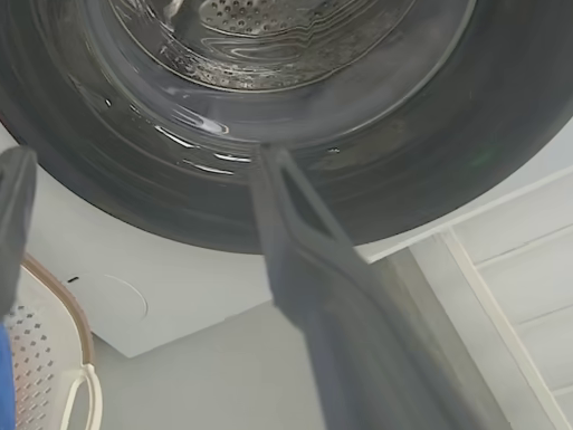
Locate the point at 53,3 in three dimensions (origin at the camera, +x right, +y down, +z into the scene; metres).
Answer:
(-0.184, -0.169, 0.395)

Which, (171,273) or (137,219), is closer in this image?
(137,219)

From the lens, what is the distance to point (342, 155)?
50.8 centimetres

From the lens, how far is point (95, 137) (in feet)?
1.517

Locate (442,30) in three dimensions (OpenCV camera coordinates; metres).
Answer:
(0.120, -0.144, 0.446)

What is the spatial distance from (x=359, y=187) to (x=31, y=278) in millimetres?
331

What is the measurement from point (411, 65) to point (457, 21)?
0.162ft

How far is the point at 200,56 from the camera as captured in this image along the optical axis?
19.73 inches

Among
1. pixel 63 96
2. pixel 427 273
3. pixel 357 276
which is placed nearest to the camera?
pixel 357 276

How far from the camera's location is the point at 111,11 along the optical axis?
0.450 metres

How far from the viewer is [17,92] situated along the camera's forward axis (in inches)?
16.61

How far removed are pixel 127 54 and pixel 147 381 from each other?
52.1 cm

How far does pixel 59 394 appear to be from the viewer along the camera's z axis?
523 millimetres

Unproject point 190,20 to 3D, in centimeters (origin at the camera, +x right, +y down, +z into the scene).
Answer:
(-8.4, -17.6, 47.5)

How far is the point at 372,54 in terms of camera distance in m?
0.486

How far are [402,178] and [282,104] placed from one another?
0.125 m

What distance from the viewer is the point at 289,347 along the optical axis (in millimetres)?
1209

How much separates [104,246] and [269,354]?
0.597 meters

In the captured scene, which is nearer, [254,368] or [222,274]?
[222,274]

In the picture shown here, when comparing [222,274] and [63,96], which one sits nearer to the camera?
[63,96]

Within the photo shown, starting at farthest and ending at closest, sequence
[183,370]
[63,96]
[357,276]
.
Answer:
[183,370], [63,96], [357,276]

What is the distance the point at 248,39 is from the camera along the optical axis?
1.630ft

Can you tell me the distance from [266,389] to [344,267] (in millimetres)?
1041
